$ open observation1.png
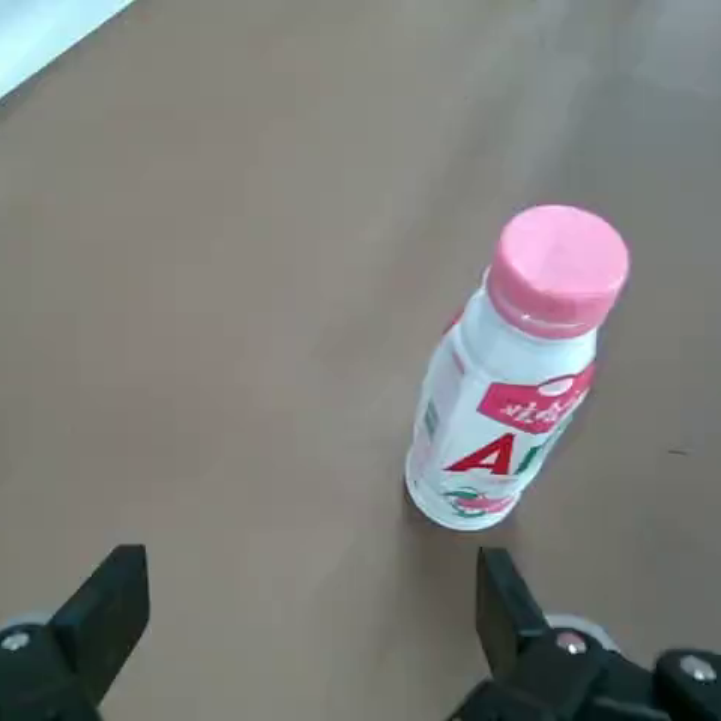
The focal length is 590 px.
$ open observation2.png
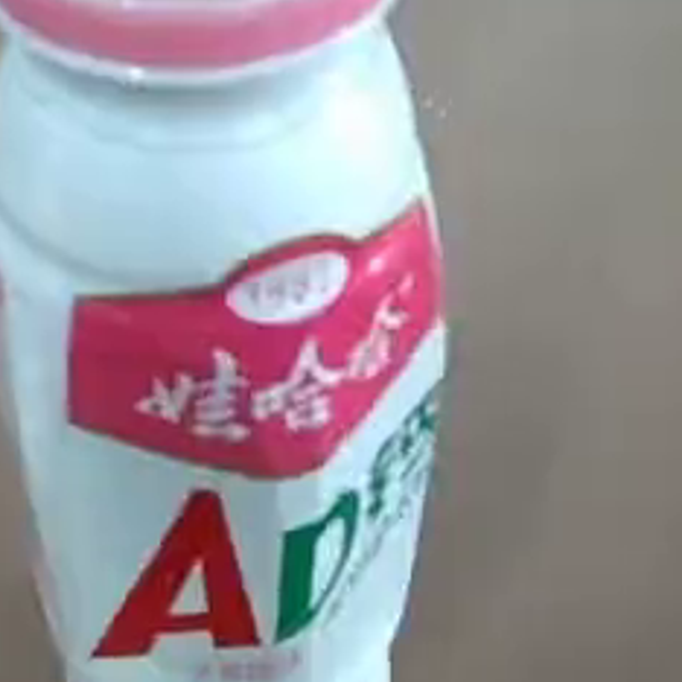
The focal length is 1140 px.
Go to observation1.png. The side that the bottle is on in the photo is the right.
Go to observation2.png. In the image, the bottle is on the left.
